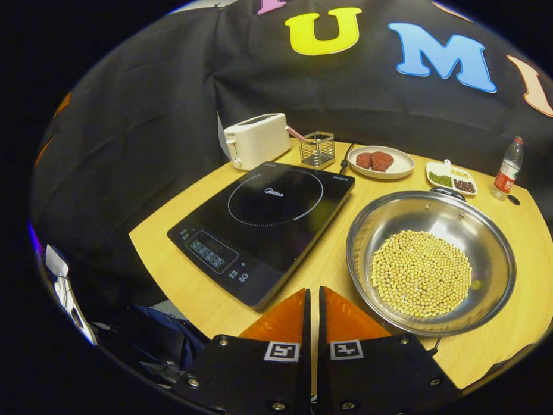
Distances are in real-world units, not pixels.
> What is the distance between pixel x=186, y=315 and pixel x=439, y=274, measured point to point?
roughly 0.411 metres
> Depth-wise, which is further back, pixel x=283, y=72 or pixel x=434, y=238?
Pixel x=283, y=72 is further.
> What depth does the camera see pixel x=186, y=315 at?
Roughly 0.242 metres from the viewpoint.
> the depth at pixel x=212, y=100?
0.851 metres from the camera.
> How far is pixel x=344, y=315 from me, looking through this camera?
About 0.094 metres.
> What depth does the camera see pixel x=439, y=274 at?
Close to 0.194 metres.
